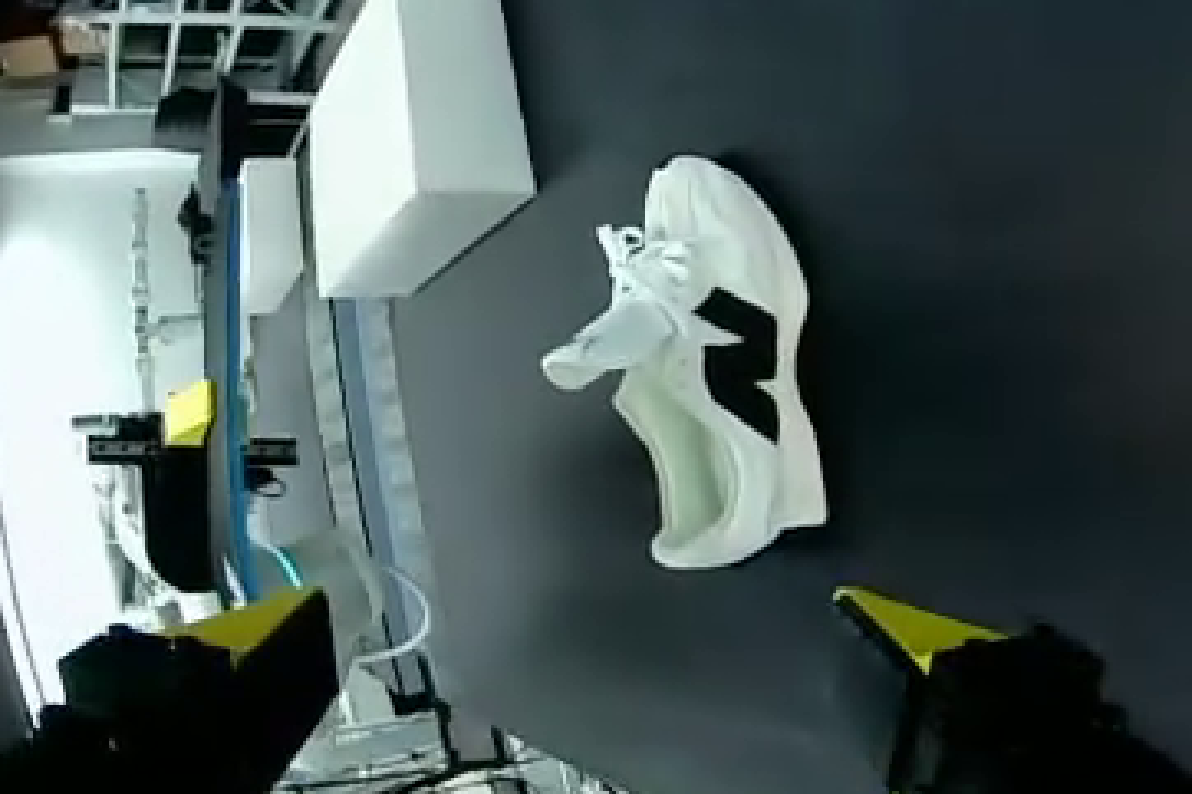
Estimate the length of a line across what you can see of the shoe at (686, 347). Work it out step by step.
True size ≈ 23.9 cm
Edge pixels: (627, 228), (779, 531)
Size in pixels = sqrt((779 - 627)^2 + (531 - 228)^2) = 339 px
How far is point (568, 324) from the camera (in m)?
0.697
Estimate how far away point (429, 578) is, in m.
1.076
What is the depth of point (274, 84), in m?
4.420
